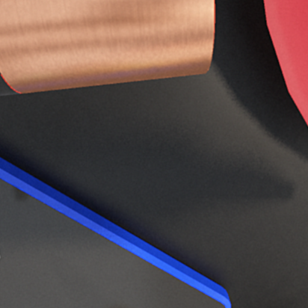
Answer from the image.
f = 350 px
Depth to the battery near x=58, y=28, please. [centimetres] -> 6.4
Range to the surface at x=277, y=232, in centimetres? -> 13.4
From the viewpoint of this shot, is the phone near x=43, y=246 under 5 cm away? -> No
